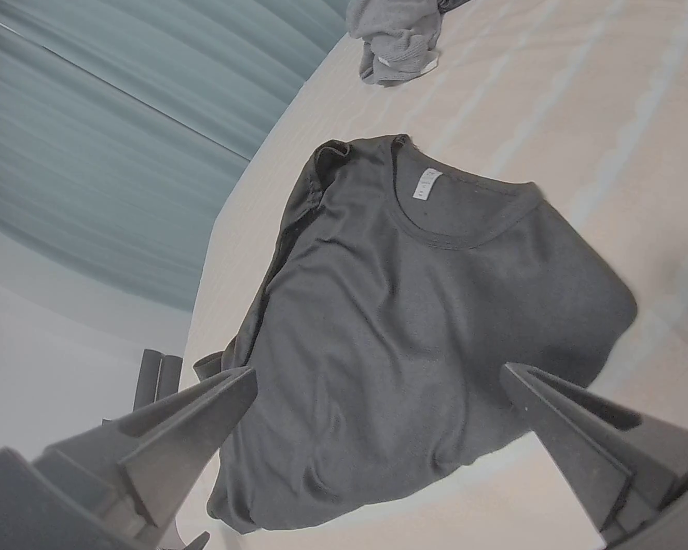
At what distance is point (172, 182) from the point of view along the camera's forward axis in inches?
59.55

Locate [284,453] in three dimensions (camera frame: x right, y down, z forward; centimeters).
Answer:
(-6.5, 18.9, 26.0)

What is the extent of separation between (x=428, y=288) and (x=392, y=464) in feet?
0.409

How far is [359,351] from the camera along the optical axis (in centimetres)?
22.2

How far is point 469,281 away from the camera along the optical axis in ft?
0.538

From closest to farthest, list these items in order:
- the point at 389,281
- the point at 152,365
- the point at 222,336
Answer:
1. the point at 389,281
2. the point at 222,336
3. the point at 152,365

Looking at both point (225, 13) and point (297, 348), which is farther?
point (225, 13)

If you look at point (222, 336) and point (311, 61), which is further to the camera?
point (311, 61)

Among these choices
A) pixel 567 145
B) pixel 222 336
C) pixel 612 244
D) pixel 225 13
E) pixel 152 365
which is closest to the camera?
pixel 612 244

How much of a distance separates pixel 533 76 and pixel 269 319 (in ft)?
1.405

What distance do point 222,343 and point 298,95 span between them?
39.47 inches

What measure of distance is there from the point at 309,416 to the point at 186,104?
166.0 centimetres

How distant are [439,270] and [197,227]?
200.1 cm

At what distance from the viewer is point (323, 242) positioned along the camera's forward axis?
1.104ft

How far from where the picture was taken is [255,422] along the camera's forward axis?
32.8cm

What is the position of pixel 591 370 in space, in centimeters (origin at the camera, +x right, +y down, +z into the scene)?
(11.3, 5.0, 9.3)

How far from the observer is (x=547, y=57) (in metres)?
0.148

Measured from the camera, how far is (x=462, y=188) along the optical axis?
189 millimetres

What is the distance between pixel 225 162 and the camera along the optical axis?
1504mm

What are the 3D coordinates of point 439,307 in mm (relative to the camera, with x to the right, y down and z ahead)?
(65, 23, 178)

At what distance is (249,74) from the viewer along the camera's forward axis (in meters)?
1.164

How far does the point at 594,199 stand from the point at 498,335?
3.98 inches

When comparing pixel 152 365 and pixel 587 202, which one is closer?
pixel 587 202
